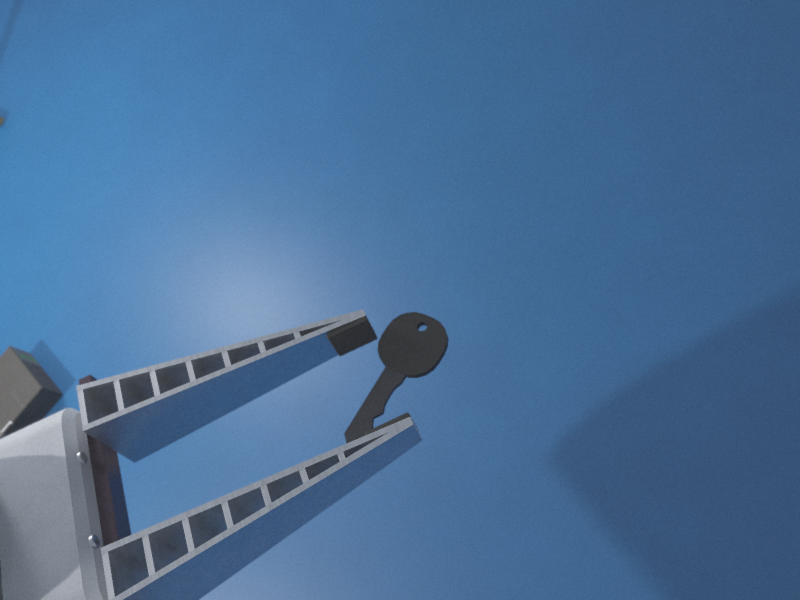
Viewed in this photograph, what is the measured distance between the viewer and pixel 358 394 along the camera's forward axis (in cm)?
61.8

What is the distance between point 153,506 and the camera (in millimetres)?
649

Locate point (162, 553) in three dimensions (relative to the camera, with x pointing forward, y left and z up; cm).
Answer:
(25.9, 8.2, -8.8)

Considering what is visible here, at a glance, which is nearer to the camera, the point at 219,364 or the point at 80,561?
the point at 80,561

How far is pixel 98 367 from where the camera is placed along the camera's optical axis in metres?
0.726

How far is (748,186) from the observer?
0.566 metres

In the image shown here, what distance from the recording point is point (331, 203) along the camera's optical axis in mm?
697

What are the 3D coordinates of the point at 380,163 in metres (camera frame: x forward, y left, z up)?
(0.694, 0.018, 0.127)

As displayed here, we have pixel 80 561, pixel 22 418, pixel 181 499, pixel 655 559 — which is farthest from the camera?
pixel 22 418

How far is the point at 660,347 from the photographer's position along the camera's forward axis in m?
0.546

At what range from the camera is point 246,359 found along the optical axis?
0.288 metres

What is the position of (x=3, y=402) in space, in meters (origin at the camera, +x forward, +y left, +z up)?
(0.714, 0.379, -0.098)

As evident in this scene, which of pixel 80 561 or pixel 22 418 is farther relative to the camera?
pixel 22 418

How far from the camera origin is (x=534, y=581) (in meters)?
0.520

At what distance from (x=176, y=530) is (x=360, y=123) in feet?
1.719

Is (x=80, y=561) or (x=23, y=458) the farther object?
(x=23, y=458)

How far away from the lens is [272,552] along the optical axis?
1.953 feet

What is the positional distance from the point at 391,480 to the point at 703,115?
38.2 centimetres

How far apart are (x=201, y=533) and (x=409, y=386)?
1.154 ft

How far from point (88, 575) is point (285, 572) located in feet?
1.154

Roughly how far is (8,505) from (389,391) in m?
0.146

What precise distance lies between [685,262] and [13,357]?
2.043ft

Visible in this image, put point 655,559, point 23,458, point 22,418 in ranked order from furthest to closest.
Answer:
point 22,418
point 655,559
point 23,458
